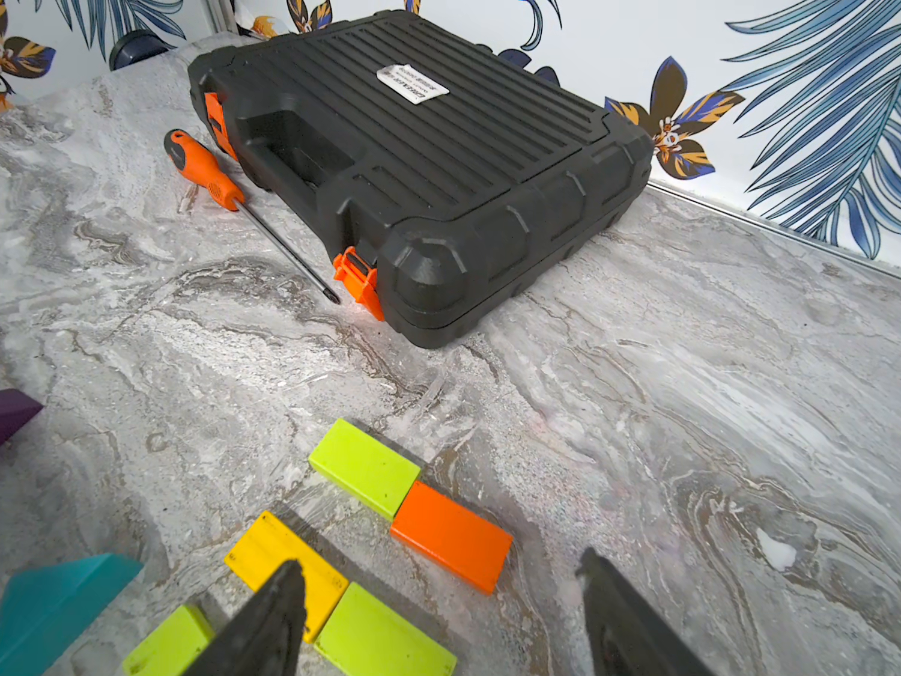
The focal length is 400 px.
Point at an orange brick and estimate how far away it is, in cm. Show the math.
Pixel: (450, 542)
Endpoints: (401, 507), (503, 567)
Span in the image = sqrt((503 - 401)**2 + (567 - 507)**2) = 118 px
Actual span ~ 6.1 cm
Distance from the camera = focal length * actual span / span in the image = 400 * 6.1 / 118 = 20.7 cm
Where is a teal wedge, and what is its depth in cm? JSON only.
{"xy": [50, 618], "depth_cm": 17.7}
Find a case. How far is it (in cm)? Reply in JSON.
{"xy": [419, 163], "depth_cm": 30.6}
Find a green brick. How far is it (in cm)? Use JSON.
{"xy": [386, 649], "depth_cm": 18.6}
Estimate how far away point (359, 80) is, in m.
0.381
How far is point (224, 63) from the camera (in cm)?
37.6
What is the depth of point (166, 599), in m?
0.203
